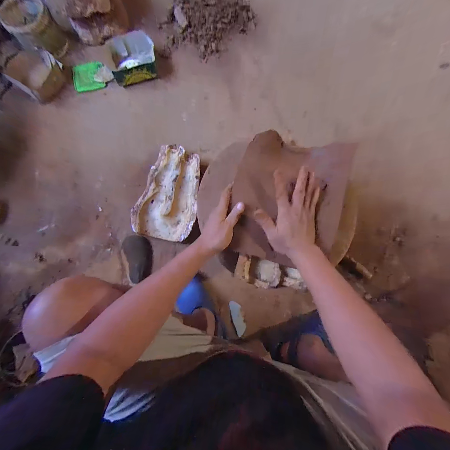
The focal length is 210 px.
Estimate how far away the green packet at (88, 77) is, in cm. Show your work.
Edge pixels: (75, 90), (106, 83)
True span ~ 14.5 cm
Span in the image = sqrt((106 - 75)**2 + (90 - 83)**2) = 32 px
Depth = focal length * true span / span in the image = 210 * 14.5 / 32 = 95.2 cm
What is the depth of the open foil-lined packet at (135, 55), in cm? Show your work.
Edge pixels: (129, 32), (137, 83)
True span ~ 23.0 cm
Span in the image = sqrt((137 - 129)**2 + (83 - 32)**2) = 52 px
Depth = focal length * true span / span in the image = 210 * 23.0 / 52 = 92.9 cm
